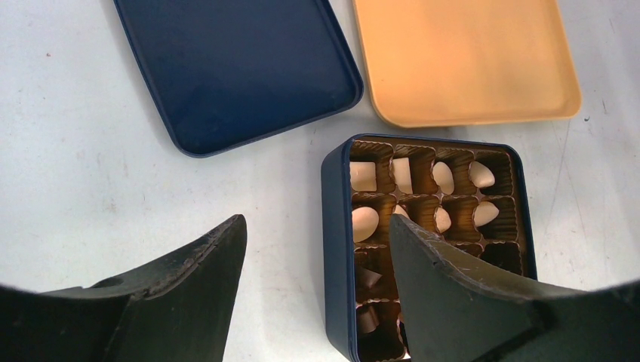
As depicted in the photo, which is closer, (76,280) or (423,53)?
(76,280)

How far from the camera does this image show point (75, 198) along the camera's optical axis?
9.47 inches

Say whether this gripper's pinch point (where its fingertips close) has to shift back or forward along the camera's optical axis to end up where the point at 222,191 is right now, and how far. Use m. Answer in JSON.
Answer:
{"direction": "forward", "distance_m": 0.125}

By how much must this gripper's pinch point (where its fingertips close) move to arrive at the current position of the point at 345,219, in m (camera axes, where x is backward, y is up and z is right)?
(-0.100, -0.011, 0.020)

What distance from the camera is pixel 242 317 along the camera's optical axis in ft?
0.864

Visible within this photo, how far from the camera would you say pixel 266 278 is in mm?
275

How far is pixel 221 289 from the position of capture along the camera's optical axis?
111 millimetres

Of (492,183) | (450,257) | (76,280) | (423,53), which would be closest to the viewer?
(450,257)

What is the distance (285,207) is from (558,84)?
404mm

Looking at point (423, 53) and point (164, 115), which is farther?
point (423, 53)

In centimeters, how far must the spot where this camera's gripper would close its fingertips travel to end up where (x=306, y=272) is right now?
15.1

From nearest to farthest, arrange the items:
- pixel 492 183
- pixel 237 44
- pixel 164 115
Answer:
pixel 164 115 < pixel 237 44 < pixel 492 183

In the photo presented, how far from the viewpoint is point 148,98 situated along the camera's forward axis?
268 millimetres

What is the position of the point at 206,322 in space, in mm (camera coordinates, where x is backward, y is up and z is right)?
(-97, -43, -35)

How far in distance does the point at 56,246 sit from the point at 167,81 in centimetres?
15.2

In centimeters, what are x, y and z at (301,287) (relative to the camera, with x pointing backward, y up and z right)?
(-28.3, -9.2, -1.8)

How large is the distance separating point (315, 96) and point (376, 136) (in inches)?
3.35

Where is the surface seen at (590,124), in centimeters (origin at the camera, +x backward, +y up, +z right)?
(-43.8, 7.8, 36.6)

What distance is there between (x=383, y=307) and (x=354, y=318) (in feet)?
0.138

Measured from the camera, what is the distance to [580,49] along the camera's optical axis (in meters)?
0.458

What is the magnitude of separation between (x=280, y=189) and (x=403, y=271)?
0.182 metres

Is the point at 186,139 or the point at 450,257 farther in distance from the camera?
the point at 186,139

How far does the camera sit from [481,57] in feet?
1.285

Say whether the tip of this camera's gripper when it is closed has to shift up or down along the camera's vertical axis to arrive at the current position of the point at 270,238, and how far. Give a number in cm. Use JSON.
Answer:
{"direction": "down", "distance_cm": 3.2}

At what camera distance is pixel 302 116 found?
1.006ft

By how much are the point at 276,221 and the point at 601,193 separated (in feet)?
1.413

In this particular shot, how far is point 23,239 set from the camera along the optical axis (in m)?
0.227
